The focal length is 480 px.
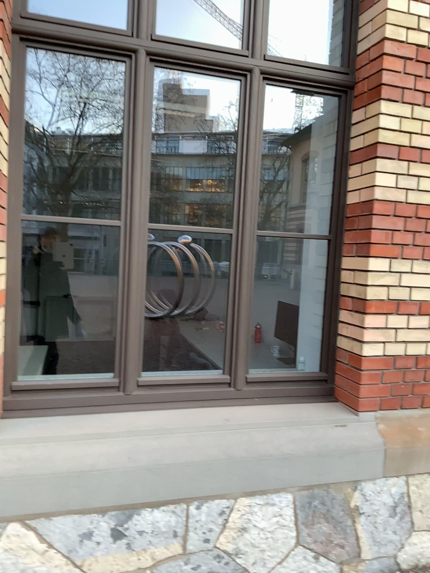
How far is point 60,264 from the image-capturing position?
4.57 metres

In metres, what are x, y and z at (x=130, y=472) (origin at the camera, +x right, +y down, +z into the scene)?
(-0.35, 0.81, 2.00)

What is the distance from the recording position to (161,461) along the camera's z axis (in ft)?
6.70

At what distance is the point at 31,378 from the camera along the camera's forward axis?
2.26 meters

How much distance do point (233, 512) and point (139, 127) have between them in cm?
182

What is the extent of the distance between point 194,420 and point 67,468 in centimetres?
58

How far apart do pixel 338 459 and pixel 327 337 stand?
63 centimetres

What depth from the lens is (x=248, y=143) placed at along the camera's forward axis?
2418mm

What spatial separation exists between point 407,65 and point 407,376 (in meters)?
1.57

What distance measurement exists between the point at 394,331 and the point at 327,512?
954mm

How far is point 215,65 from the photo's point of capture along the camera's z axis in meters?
2.32

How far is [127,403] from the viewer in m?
2.28

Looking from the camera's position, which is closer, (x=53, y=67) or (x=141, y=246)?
(x=141, y=246)

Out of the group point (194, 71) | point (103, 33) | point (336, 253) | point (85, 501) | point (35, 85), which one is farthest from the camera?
point (35, 85)

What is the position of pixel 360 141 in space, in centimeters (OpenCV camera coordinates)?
(74, -70, 240)

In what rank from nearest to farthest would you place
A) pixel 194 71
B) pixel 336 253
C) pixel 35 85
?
pixel 194 71 < pixel 336 253 < pixel 35 85

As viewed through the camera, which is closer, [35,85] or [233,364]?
[233,364]

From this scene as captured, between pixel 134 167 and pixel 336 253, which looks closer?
pixel 134 167

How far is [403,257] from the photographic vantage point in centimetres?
239

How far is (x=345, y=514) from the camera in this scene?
92.5 inches

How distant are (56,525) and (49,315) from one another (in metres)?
2.94

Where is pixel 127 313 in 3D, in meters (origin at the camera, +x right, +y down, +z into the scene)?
(-0.41, 0.16, 2.27)

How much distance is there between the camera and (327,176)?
277 centimetres
